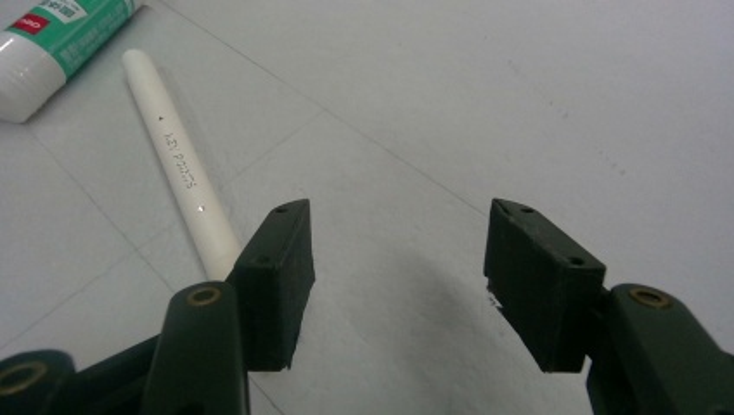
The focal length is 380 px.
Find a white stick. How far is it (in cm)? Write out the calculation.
Location: (177, 173)
Opposite edges: (162, 170), (198, 155)
Span in pixels = sqrt((198 - 162)^2 + (170 - 155)^2) = 39 px
Physical span: about 1.4 cm
Depth = focal length * physical span / span in pixels = 380 * 1.4 / 39 = 13.6 cm
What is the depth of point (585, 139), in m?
0.164
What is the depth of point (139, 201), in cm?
13.9
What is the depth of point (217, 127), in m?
0.160
